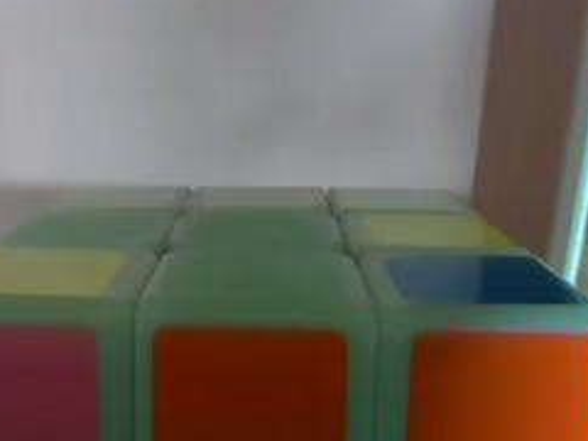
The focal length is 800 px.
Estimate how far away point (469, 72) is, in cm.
25.9
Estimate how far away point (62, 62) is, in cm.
26.3
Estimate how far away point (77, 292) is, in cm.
6.4
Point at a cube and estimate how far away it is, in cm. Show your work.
Pixel: (256, 319)
Edge pixels: (137, 385), (370, 390)
Size in pixels = sqrt((370 - 137)^2 + (390 - 385)^2) = 233 px
Actual size: about 1.8 cm
Depth = focal length * actual size / size in pixels = 800 * 1.8 / 233 = 6.2 cm
